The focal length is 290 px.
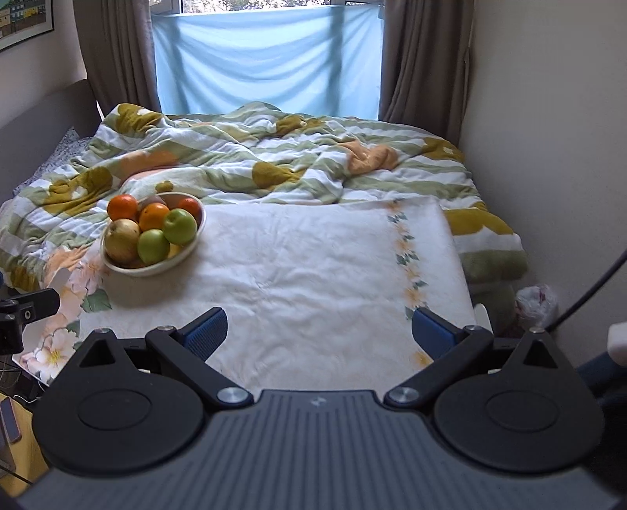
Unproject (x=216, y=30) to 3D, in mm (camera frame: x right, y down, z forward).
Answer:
(-530, -1113, 1180)

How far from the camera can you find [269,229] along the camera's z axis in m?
0.459

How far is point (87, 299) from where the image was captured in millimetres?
339

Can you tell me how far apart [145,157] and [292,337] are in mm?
914

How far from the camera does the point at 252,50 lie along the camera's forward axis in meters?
1.276

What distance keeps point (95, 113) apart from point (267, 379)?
180.4 centimetres

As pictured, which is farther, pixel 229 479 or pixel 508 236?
pixel 508 236

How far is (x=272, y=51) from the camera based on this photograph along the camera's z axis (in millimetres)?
1285

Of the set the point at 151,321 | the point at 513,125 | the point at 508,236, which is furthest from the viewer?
the point at 513,125

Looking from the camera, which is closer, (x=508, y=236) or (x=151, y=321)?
(x=151, y=321)

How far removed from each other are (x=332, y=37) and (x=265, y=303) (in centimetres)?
142.6

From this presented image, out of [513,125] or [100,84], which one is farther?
[100,84]

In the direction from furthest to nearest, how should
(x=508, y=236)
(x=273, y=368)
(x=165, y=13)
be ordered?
(x=165, y=13)
(x=508, y=236)
(x=273, y=368)

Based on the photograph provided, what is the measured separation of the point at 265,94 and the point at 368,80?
569 millimetres

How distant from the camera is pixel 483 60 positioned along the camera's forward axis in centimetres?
91.9

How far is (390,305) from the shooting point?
14.17 inches

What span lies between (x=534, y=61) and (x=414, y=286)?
2.921 feet

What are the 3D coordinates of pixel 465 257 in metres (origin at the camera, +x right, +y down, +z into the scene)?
(0.323, 0.035, 0.576)

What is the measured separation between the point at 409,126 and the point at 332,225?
1.049 m

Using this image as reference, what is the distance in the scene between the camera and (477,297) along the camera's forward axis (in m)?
0.600

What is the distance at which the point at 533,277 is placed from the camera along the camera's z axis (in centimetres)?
73.2

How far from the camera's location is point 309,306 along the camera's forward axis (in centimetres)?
35.7

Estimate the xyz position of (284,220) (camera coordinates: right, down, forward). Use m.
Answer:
(-0.053, -0.033, 0.476)
